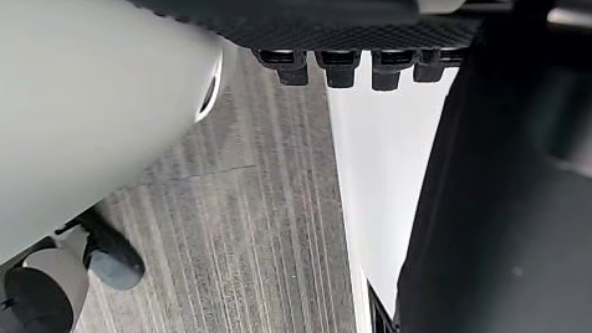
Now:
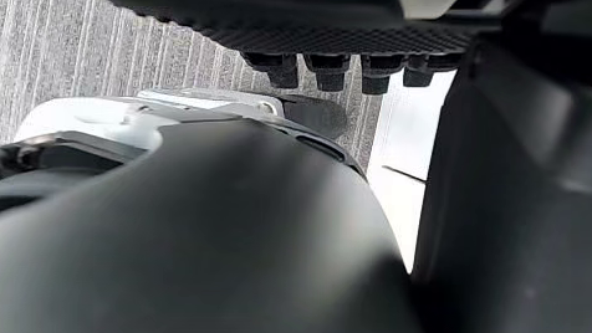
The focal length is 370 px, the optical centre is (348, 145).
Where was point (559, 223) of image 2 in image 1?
on the gripper
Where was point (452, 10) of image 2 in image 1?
on the gripper
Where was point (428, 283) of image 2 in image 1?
on the gripper
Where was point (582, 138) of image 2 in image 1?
on the gripper
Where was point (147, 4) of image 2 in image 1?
on the gripper
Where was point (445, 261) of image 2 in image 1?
on the gripper
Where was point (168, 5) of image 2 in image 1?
on the gripper
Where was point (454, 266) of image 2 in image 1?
on the gripper
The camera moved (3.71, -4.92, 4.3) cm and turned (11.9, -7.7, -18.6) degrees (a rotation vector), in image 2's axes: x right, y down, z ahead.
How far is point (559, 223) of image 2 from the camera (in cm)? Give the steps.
In image 1: it moves with the camera, so can't triangulate
Depth ≈ 4.3 cm
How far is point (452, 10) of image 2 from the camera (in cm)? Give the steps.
In image 1: it moves with the camera, so can't triangulate
Depth ≈ 5.9 cm
